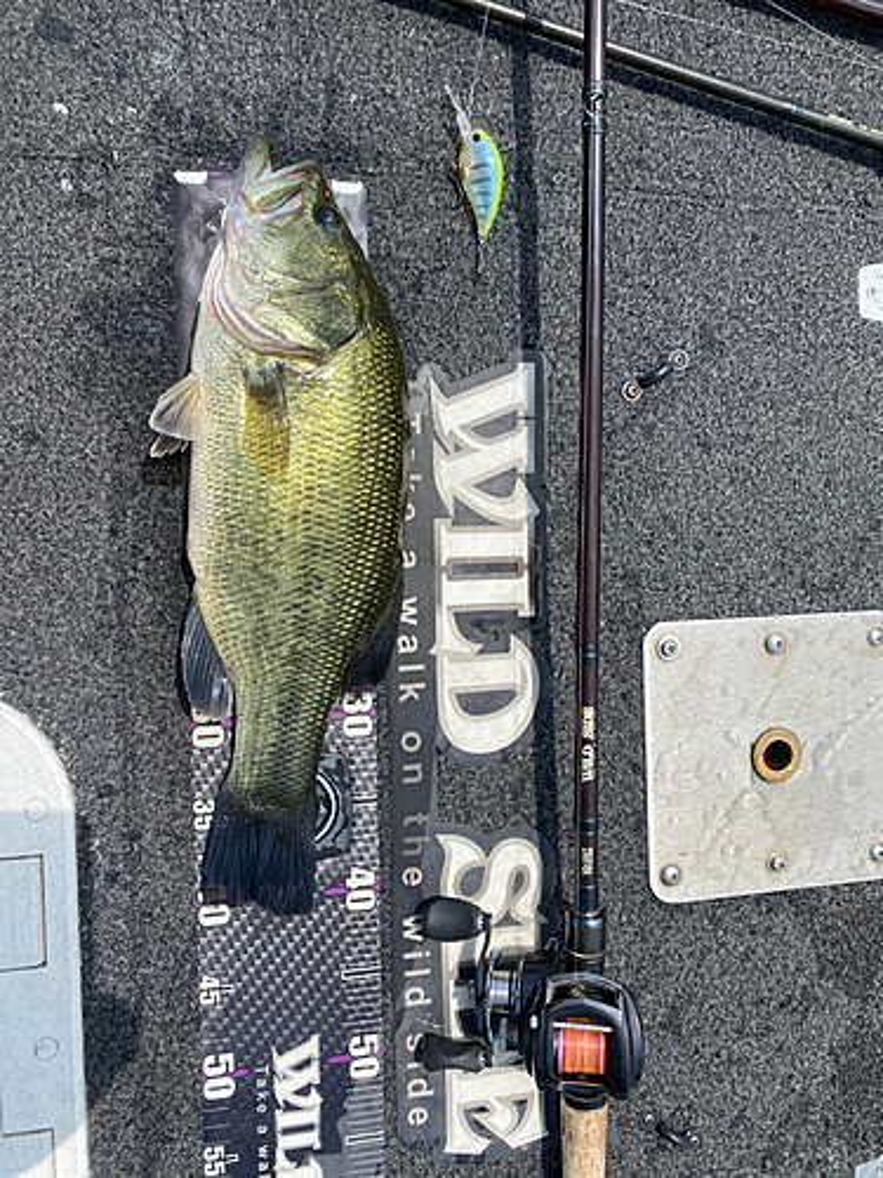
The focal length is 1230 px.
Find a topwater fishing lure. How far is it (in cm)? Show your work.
Pixel: (479, 170)
Edges: (448, 85), (479, 257)
Span in pixels = sqrt((479 - 448)^2 + (257 - 85)^2) = 175 px
Physical span ≈ 10.3 cm
Distance = focal length * physical span / span in pixels = 1230 * 10.3 / 175 = 72.4 cm
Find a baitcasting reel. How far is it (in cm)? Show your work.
Pixel: (538, 1016)
Edges: (425, 936), (636, 1082)
Span in pixels = sqrt((636 - 425)^2 + (1082 - 936)^2) = 257 px
Physical span ≈ 14.0 cm
Distance = focal length * physical span / span in pixels = 1230 * 14.0 / 257 = 67.0 cm
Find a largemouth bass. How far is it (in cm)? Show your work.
Pixel: (286, 507)
Edges: (271, 903), (300, 168)
Span in pixels = sqrt((300 - 271)^2 + (903 - 168)^2) = 736 px
Physical span ≈ 37.3 cm
Distance = focal length * physical span / span in pixels = 1230 * 37.3 / 736 = 62.3 cm
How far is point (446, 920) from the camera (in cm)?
71.5
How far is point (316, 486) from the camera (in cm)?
61.5
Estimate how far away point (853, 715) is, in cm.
81.4
